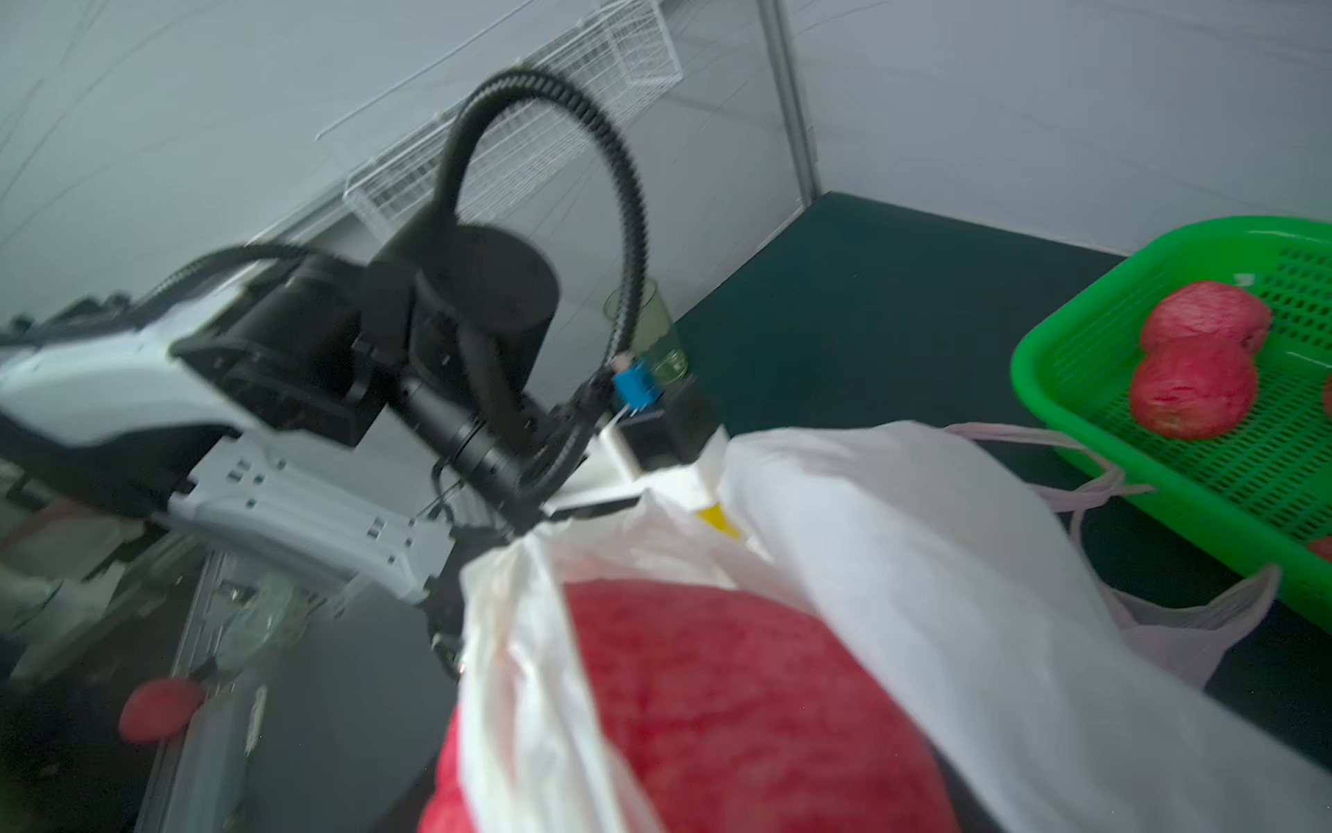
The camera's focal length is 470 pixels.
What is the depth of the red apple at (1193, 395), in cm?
35.5
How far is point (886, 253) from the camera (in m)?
0.70
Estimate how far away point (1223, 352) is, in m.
0.36
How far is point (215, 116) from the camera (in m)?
0.47
